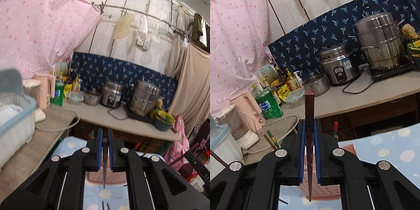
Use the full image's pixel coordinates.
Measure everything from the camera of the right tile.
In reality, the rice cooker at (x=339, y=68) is nineteen centimetres wide.
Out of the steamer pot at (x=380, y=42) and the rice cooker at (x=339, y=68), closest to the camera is the steamer pot.
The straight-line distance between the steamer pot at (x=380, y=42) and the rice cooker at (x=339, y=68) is thirty-three centimetres.
